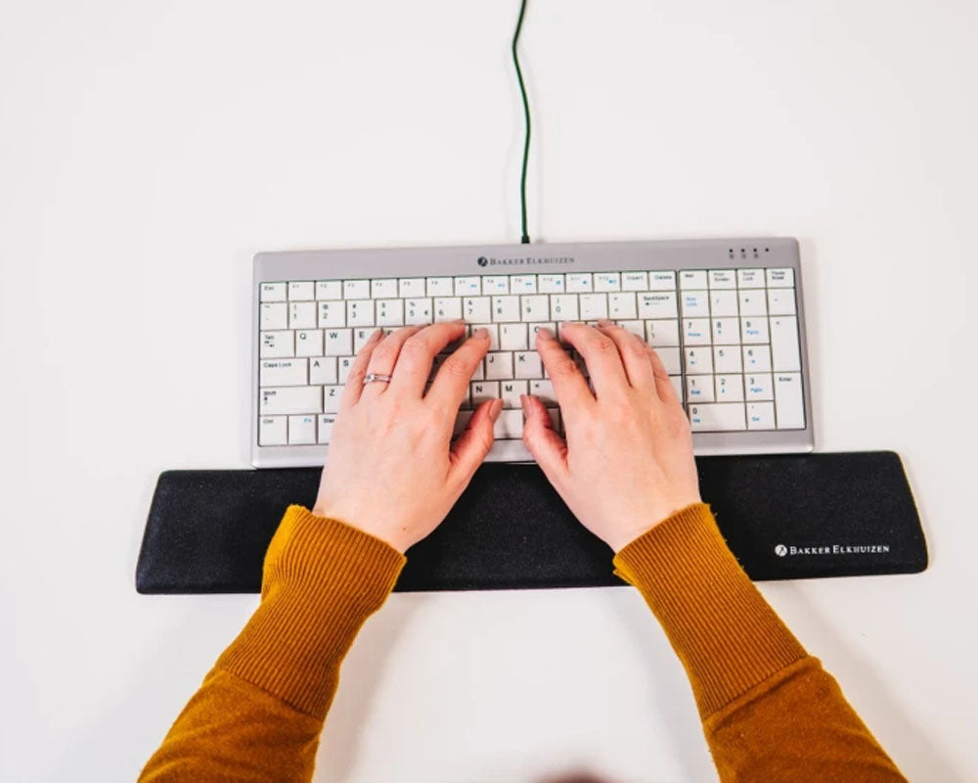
Looking through the camera, the keyboard key located at column 289, row 399 is about 58.6cm away.
The keyboard key located at column 289, row 399 and the white compact keyboard located at column 525, row 293 sit about 17.0cm from each other.
The estimated depth of the white compact keyboard from the camera is 59.0cm.
